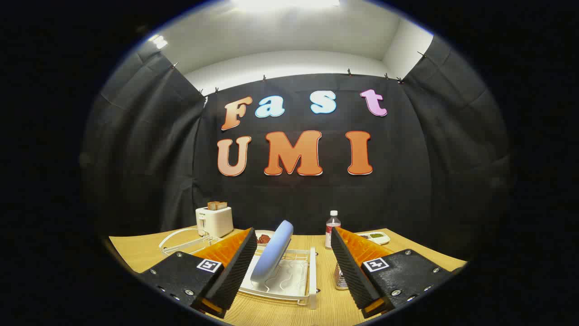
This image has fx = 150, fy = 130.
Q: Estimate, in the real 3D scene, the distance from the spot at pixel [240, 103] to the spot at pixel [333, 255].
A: 1.267 m.
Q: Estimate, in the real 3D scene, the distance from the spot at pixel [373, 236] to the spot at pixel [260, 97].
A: 1.251 m.
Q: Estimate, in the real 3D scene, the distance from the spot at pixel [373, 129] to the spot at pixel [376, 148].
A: 0.146 m.
